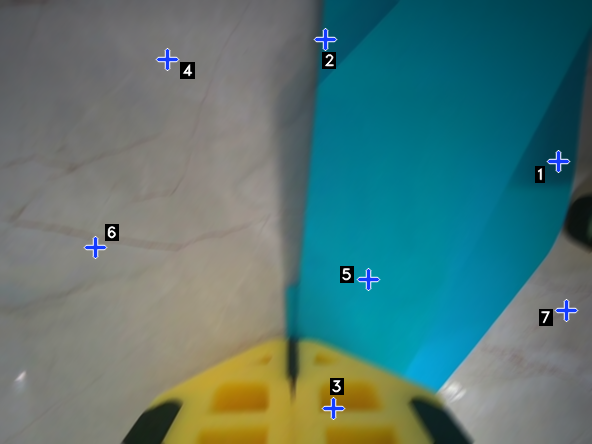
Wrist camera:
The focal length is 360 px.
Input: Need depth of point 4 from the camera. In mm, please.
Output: 72 mm
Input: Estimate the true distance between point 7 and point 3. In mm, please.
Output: 116 mm
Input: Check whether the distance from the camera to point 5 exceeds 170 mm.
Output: no
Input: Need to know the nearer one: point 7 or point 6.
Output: point 6
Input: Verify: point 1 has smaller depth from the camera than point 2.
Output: no
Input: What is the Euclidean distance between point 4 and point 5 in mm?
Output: 65 mm
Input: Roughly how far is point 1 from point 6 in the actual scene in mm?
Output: 134 mm
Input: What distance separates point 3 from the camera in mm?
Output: 72 mm
